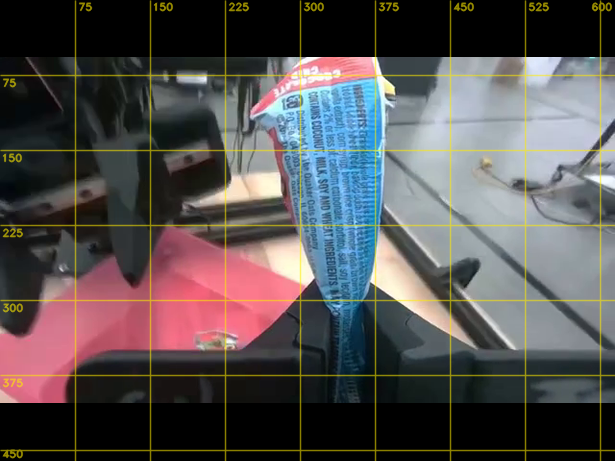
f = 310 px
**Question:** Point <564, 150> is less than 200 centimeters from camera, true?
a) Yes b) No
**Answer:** b)

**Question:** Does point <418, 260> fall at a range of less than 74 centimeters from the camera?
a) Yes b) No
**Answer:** a)

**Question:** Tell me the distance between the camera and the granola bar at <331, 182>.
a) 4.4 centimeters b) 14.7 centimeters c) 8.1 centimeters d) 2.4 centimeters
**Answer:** c)

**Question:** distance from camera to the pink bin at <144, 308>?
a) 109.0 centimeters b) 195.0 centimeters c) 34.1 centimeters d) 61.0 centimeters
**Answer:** c)

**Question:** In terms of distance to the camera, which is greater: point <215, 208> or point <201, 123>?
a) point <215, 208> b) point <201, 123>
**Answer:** a)

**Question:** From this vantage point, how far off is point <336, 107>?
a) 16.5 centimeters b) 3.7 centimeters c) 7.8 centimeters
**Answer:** c)

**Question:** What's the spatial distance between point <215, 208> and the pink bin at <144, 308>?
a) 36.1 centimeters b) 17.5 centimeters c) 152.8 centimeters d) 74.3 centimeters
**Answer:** b)

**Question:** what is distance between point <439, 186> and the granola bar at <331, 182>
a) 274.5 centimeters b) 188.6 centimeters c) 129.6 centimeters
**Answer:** a)

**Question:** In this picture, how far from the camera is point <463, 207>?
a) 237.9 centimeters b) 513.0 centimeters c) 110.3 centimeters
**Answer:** a)

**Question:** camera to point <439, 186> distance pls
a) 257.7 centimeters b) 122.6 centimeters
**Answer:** a)

